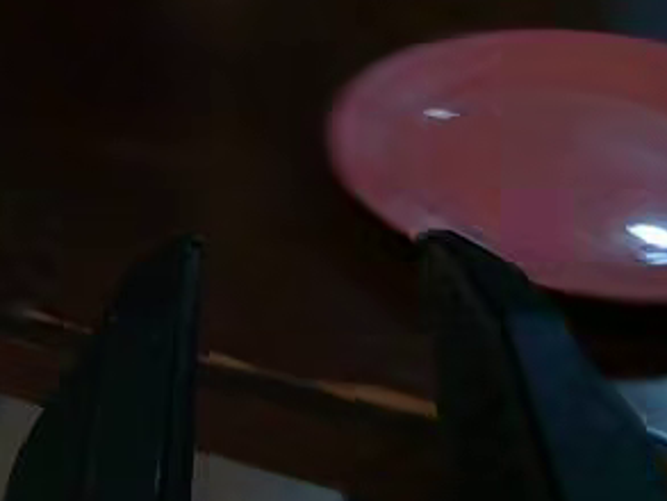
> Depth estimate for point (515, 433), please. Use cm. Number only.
8
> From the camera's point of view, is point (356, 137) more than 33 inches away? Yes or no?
No.
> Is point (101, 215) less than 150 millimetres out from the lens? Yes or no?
No.
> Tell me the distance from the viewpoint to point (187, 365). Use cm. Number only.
8
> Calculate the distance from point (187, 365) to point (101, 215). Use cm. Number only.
27
